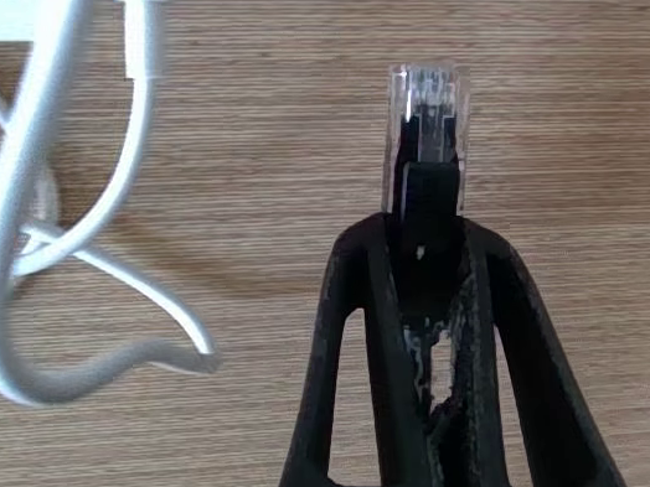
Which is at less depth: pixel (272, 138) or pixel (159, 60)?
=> Looks like pixel (159, 60).
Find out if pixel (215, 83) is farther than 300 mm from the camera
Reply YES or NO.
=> NO
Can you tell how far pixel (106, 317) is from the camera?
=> The camera is 149 mm from pixel (106, 317).
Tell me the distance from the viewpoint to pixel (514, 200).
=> Depth: 153 mm.
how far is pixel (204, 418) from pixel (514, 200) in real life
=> Best guess: 73 mm.
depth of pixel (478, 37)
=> Roughly 147 mm from the viewpoint.
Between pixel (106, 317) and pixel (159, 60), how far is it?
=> It comes to 54 mm.
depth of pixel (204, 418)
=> Estimated at 154 mm.
